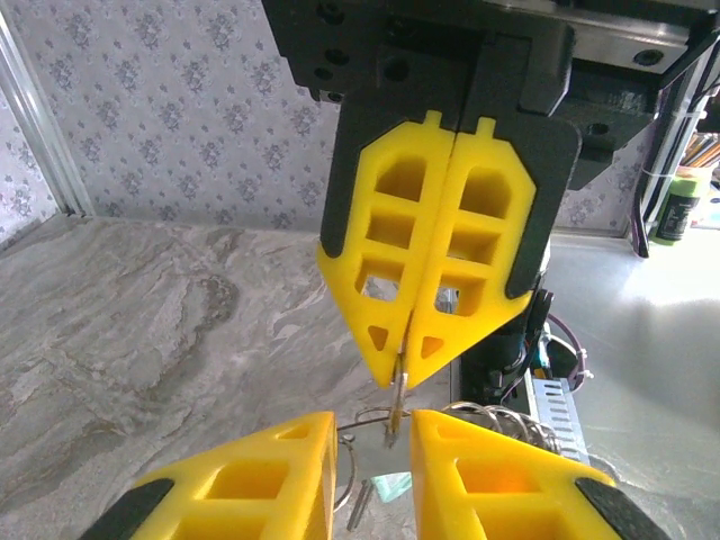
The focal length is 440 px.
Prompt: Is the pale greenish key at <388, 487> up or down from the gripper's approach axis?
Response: Go down.

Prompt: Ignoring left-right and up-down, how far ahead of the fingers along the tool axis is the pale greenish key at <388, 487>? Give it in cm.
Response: I'd say 20.5 centimetres.

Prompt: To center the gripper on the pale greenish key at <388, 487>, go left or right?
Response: Right, judging by the image.

